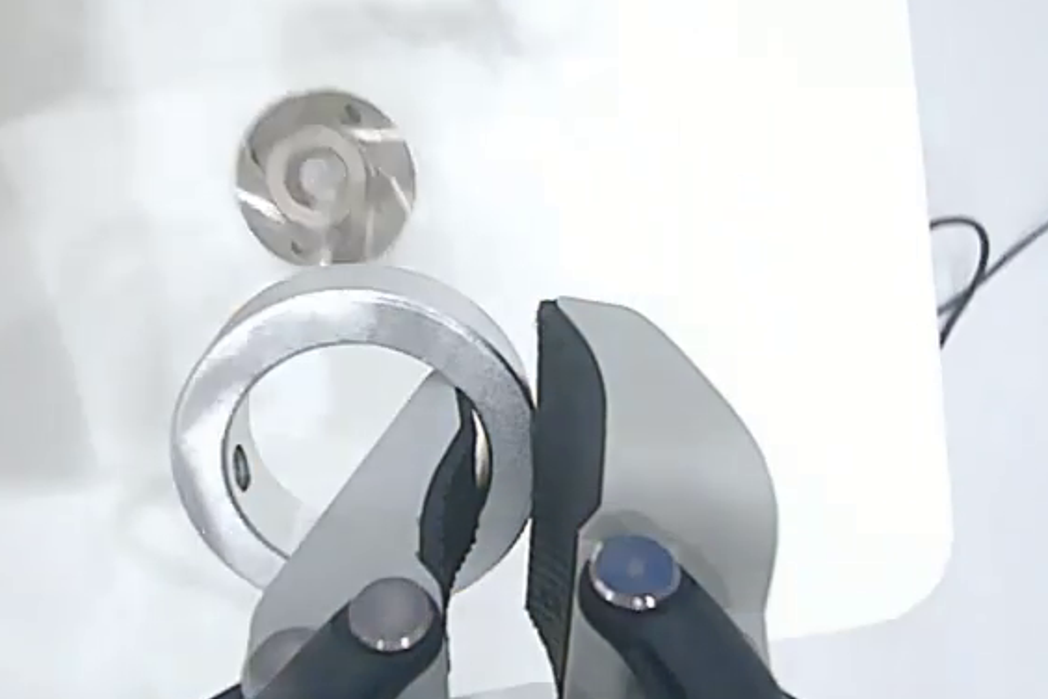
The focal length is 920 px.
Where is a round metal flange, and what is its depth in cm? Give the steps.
Pixel: (324, 164)
Endpoints: (236, 178), (415, 178)
Apparent size = 415 - 236 = 179 px
Physical size ≈ 5.6 cm
Depth = focal length × physical size / apparent size = 920 × 5.6 / 179 = 28.8 cm
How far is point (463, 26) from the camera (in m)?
0.293
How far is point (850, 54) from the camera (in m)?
0.301
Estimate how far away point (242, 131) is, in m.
0.294
